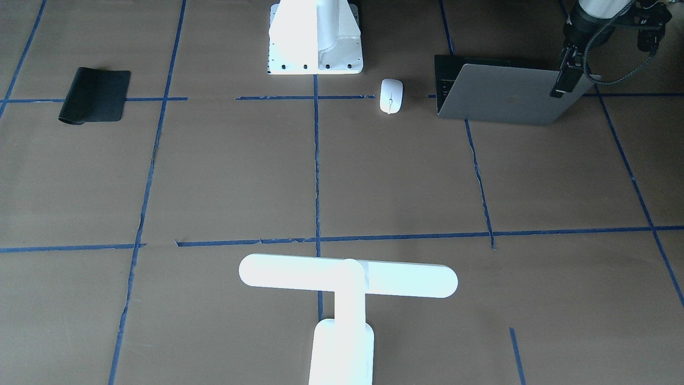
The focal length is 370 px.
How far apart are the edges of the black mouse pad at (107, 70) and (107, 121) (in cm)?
16.0
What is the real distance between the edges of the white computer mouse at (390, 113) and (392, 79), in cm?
11.0
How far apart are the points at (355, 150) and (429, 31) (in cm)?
48.4
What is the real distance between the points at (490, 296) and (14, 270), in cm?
101.6
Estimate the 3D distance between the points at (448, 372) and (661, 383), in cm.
43.5
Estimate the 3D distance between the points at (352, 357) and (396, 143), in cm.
63.5
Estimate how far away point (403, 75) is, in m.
1.04
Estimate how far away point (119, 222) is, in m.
0.84
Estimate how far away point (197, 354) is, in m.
0.73
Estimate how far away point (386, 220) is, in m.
0.86
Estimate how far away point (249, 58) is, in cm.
104.3
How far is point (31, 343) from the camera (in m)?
0.72
